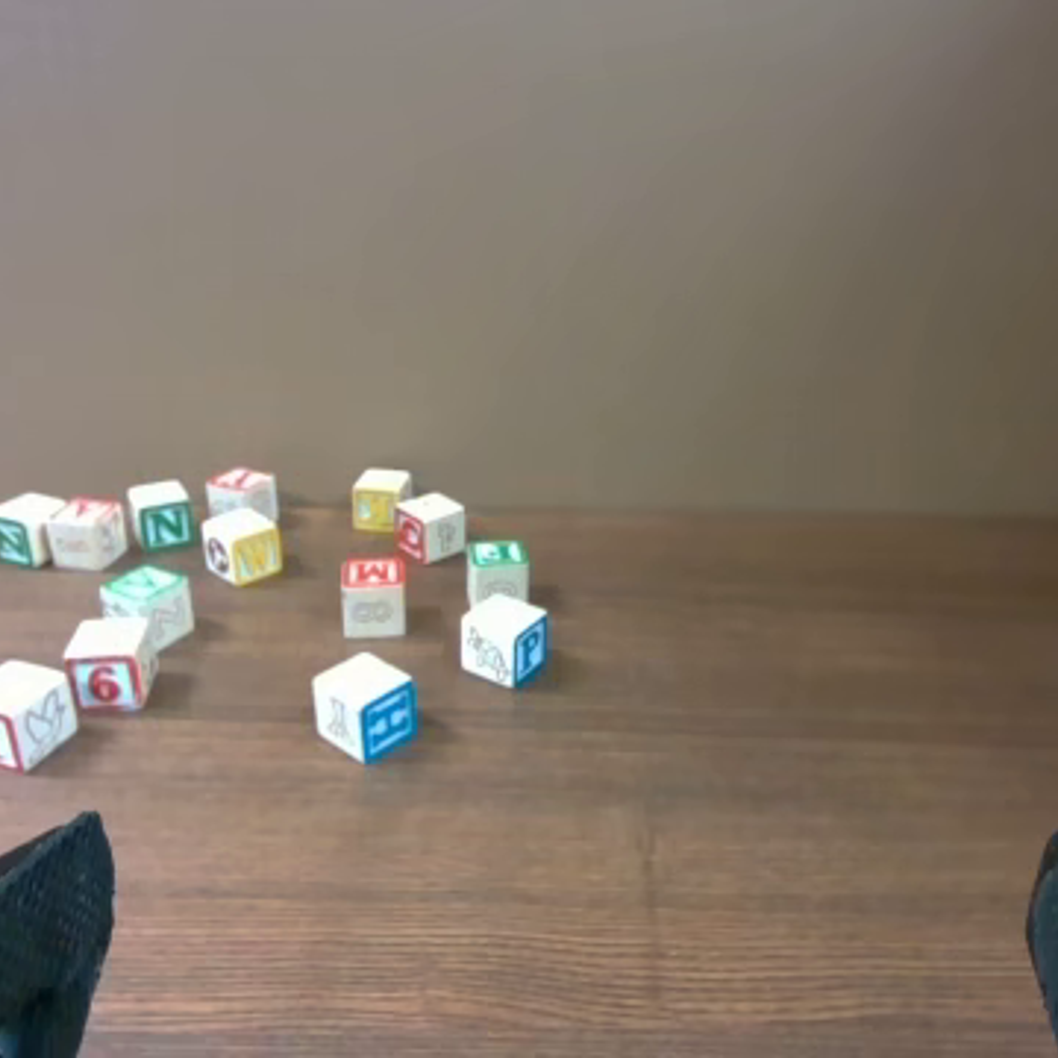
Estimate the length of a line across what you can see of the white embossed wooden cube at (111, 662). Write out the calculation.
True size ≈ 4.1 cm
Edges: (111, 618), (111, 709)
Size in the image = 709 − 618 = 91 px
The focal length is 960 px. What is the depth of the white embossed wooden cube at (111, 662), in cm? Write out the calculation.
Distance = focal length × true size / size in the image = 960 × 4.1 / 91 = 43.3 cm
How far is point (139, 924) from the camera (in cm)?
31.7
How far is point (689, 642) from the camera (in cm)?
49.7
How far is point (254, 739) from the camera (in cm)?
40.8
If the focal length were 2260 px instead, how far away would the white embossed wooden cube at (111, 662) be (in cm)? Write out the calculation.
Distance = focal length × true size / size in the image = 2260 × 4.1 / 91 = 101.8 cm
